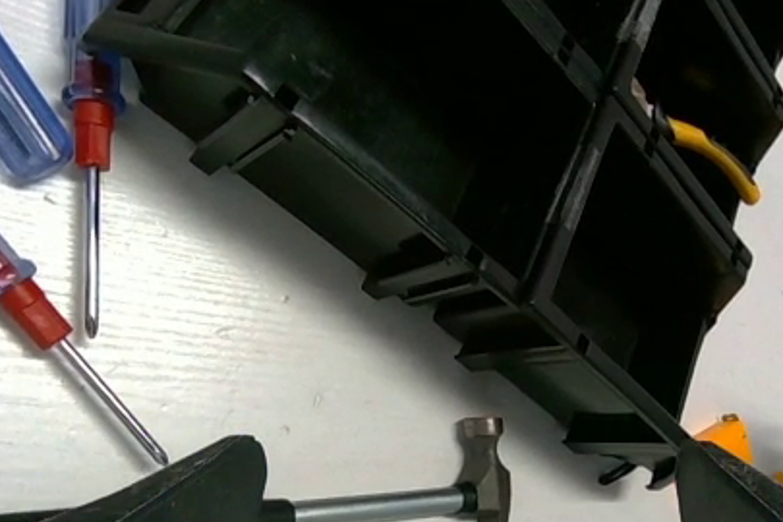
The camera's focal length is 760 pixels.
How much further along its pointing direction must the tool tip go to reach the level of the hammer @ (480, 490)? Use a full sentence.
Counting only the direction the gripper points, the hammer @ (480, 490) is ahead of the jaw tips by 10.6 centimeters.

